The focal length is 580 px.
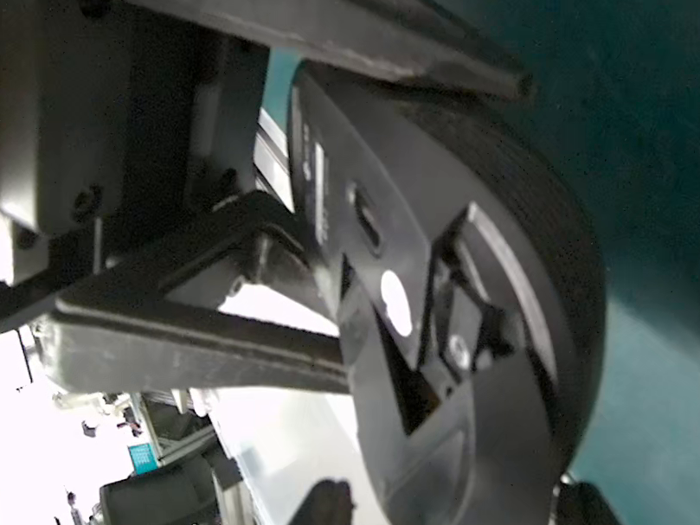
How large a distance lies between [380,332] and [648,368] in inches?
2.48

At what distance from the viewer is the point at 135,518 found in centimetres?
254.4

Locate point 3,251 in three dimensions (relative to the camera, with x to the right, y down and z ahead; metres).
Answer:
(-0.069, -0.003, 0.131)

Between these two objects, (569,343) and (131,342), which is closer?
(569,343)

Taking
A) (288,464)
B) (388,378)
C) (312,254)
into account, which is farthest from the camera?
(288,464)

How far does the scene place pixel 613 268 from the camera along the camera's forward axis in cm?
12.1

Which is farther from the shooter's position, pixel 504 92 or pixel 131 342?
pixel 131 342

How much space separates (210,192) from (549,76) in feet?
0.298

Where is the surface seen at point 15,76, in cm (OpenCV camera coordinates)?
(-5.6, -3.0, 10.6)

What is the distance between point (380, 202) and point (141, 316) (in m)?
0.059

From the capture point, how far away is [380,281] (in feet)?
0.321

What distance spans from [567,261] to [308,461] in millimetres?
333

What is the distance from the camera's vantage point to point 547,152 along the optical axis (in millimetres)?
128

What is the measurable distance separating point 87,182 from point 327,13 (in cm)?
6.2

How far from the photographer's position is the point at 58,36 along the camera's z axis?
0.104m

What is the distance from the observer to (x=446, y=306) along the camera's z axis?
0.084m

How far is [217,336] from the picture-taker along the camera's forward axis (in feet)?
0.408

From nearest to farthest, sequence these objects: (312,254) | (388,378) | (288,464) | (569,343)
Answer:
(569,343)
(388,378)
(312,254)
(288,464)

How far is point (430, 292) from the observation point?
0.281ft

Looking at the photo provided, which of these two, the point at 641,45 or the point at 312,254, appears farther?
the point at 312,254

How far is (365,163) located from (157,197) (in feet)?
0.236

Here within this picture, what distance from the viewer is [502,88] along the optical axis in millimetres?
93

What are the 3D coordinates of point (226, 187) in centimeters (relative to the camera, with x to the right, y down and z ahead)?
(-3.2, -2.0, 16.4)
